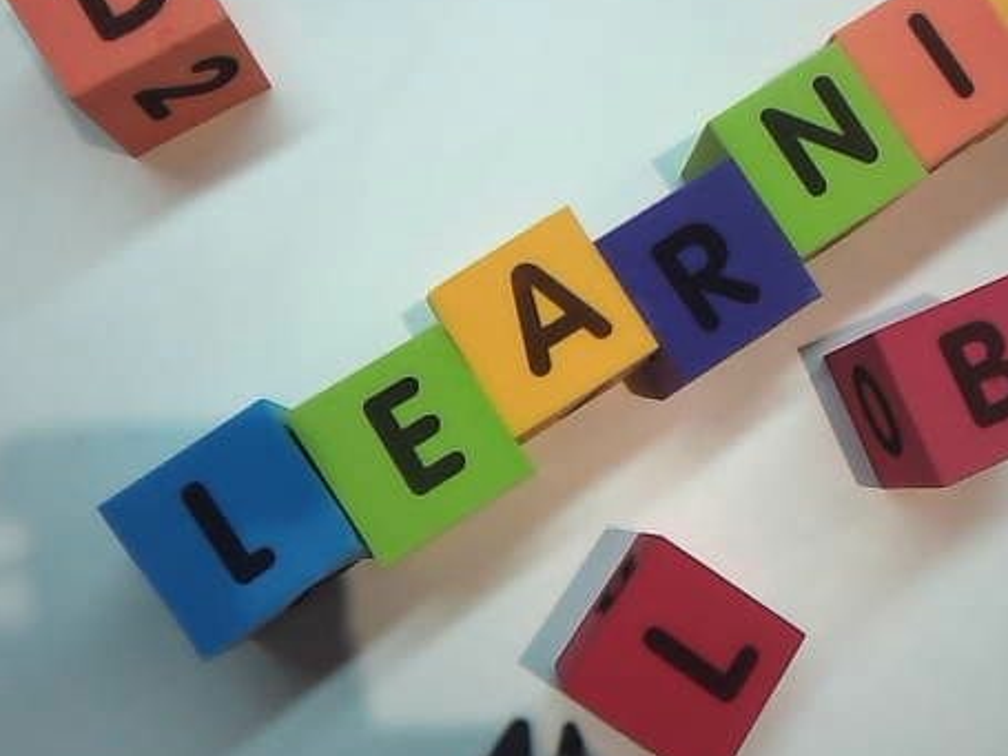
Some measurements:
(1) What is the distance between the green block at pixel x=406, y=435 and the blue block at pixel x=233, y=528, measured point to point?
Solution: Around 5.1 centimeters
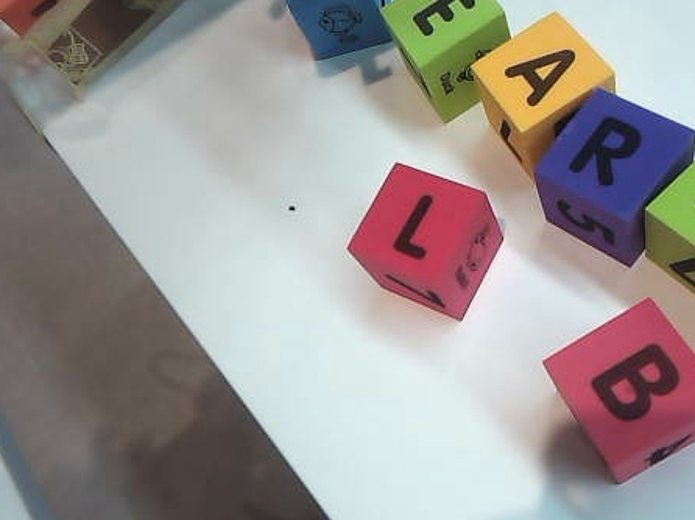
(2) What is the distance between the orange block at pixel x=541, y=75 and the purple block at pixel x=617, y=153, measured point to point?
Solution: Around 5.8 centimeters
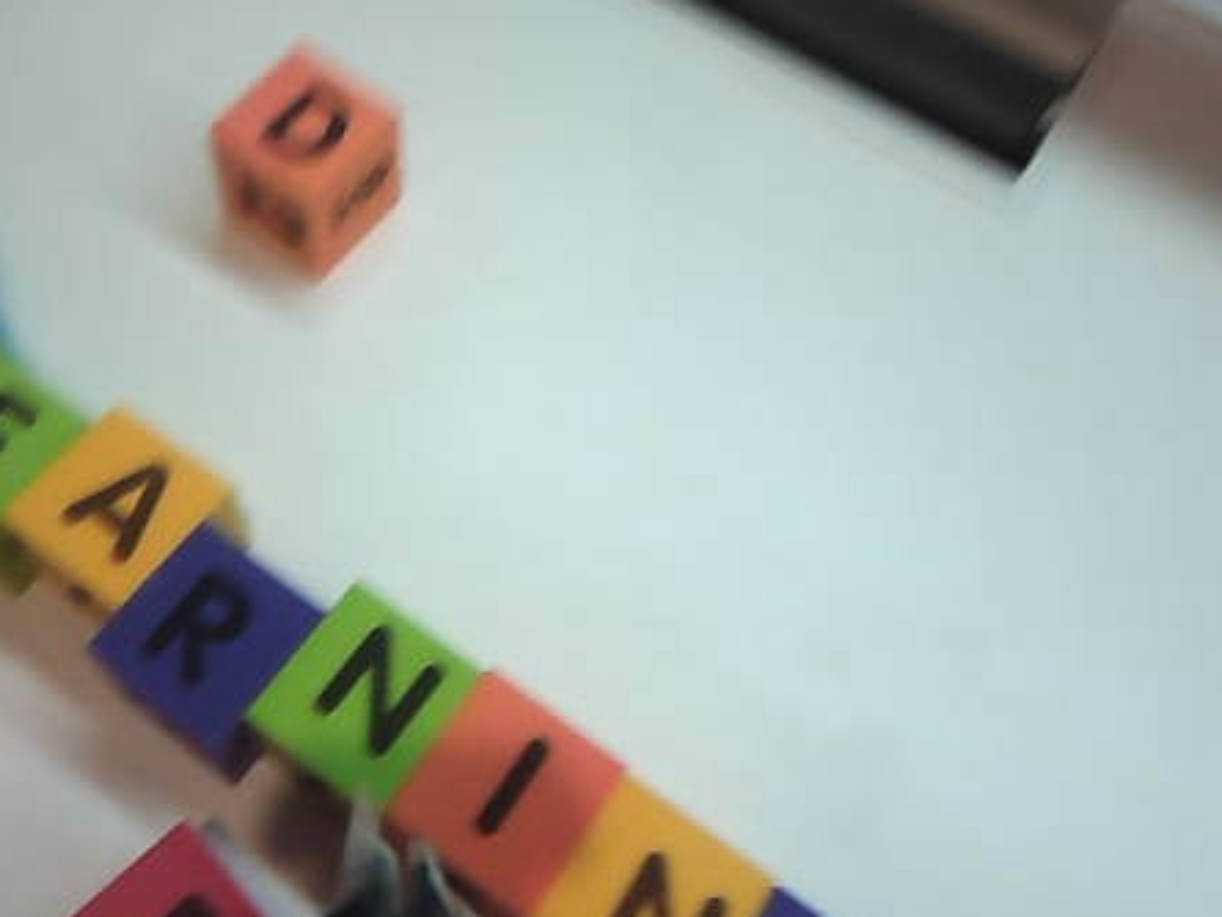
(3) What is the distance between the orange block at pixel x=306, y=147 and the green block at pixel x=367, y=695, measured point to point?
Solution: Around 20.1 centimeters
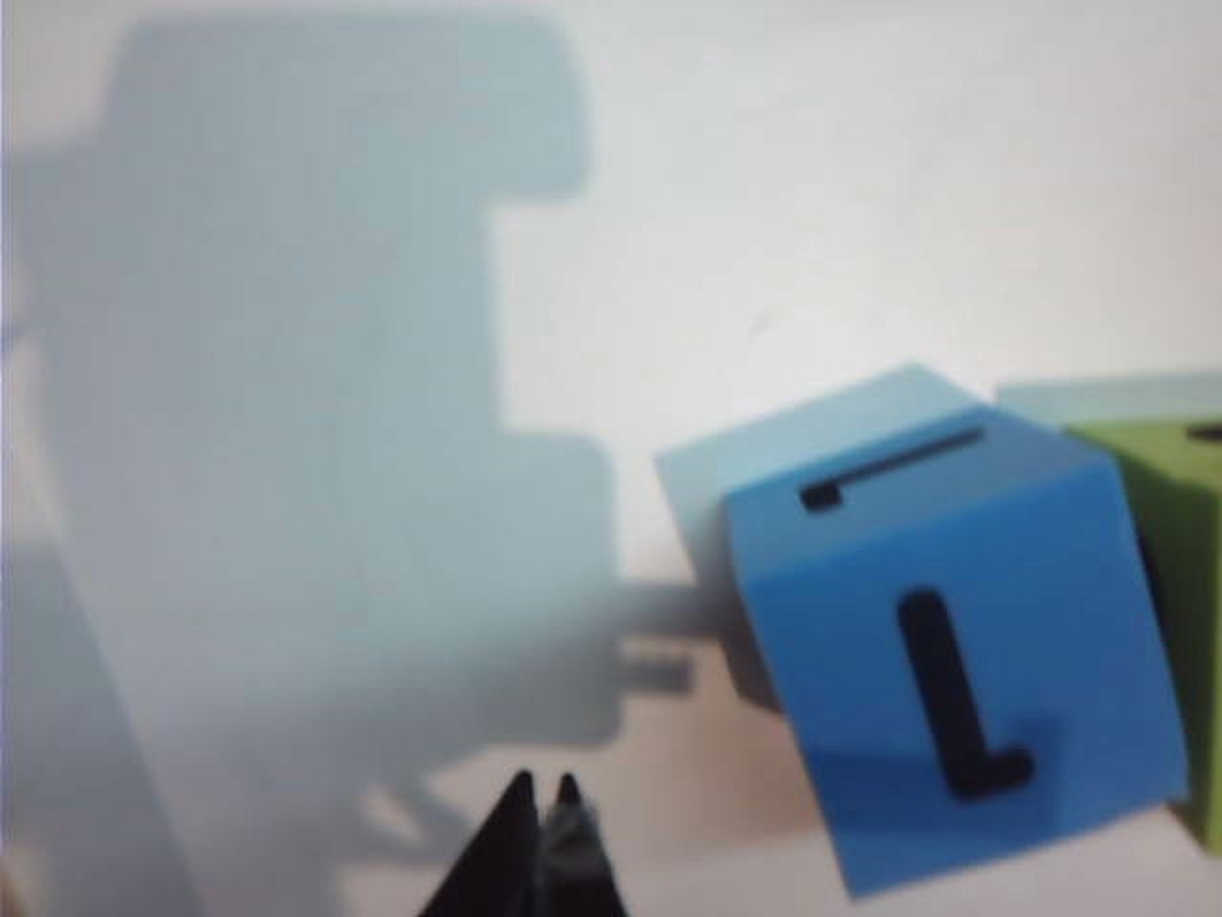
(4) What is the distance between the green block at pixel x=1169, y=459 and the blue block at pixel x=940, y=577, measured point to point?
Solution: Around 4.7 centimeters
